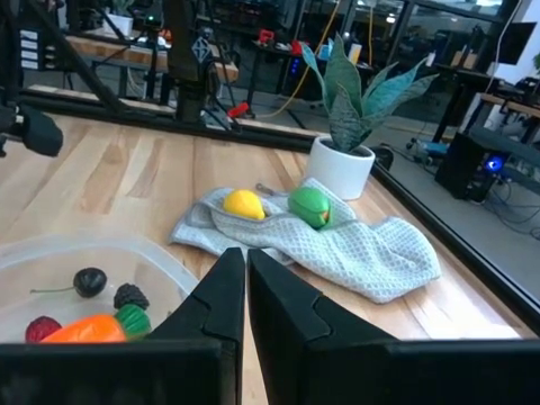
The yellow lemon is roughly 0.045 metres across.
Between the yellow lemon and the orange carrot, the nearer to the camera turns out to be the orange carrot.
Taking depth into account, the orange carrot at (87,330) and the yellow lemon at (243,205) are 0.248 metres apart.
